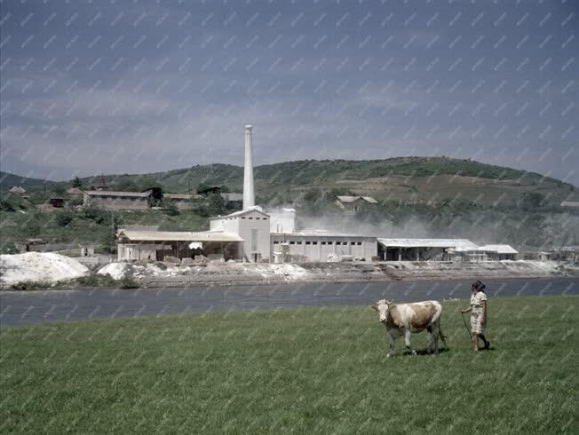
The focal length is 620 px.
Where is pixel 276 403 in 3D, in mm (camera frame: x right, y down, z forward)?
(-186, 2691, 9023)

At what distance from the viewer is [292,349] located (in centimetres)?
1333

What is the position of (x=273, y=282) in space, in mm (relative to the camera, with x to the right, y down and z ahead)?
(-1445, 6071, 58031)

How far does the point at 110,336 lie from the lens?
16906mm

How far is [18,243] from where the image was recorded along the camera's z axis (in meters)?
71.4

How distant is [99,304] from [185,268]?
2082 centimetres

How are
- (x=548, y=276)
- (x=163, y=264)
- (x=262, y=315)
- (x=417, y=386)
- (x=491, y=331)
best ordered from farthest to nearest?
(x=548, y=276)
(x=163, y=264)
(x=262, y=315)
(x=491, y=331)
(x=417, y=386)

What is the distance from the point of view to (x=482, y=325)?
12.1 meters

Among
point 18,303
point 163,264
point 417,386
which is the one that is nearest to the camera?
point 417,386

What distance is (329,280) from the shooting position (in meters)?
61.2

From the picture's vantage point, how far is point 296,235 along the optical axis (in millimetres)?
70062

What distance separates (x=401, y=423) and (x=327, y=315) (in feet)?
42.7

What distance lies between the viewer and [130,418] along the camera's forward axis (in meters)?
8.70

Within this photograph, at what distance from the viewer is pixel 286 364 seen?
11.7 meters

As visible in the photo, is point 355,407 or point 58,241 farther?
point 58,241

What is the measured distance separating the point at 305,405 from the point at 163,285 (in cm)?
4650

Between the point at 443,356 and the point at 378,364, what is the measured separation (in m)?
1.39

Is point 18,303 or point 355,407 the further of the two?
point 18,303

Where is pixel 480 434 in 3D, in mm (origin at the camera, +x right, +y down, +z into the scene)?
(2279, 2586, 7430)

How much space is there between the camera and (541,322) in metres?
16.2

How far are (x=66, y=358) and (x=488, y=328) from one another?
32.5 ft

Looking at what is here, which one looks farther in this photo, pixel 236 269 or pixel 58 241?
pixel 58 241

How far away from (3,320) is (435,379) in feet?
78.6
